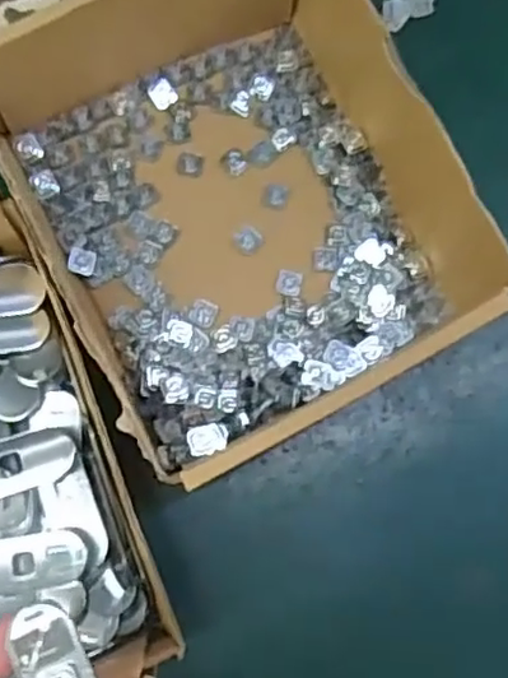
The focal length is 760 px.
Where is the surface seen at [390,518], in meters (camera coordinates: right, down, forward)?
(0.055, 0.072, 0.301)

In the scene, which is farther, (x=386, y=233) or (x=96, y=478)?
(x=386, y=233)

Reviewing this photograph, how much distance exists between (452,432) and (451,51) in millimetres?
169

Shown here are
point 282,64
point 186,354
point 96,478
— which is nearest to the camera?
point 96,478

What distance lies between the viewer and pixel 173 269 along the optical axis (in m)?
0.30

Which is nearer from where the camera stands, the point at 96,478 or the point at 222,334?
the point at 96,478

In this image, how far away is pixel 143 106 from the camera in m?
0.32

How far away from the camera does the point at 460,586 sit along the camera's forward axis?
302mm

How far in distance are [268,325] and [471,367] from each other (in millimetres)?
87

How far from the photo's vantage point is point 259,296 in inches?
11.94

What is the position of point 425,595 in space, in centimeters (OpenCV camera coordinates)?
(7.0, 10.4, 30.3)

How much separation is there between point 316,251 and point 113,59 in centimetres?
11.0

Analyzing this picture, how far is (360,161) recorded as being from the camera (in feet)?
1.04

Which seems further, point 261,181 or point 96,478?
point 261,181

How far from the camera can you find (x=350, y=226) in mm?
312

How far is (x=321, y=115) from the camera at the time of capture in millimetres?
322

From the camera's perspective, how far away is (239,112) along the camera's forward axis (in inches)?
12.58

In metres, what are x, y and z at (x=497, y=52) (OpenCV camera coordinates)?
(0.107, -0.126, 0.345)

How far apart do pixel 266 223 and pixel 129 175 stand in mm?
59

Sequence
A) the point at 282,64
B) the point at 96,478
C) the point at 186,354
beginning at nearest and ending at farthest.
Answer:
the point at 96,478, the point at 186,354, the point at 282,64

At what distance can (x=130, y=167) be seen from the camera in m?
0.31

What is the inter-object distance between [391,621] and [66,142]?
23.4 cm

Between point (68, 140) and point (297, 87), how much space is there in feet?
0.32
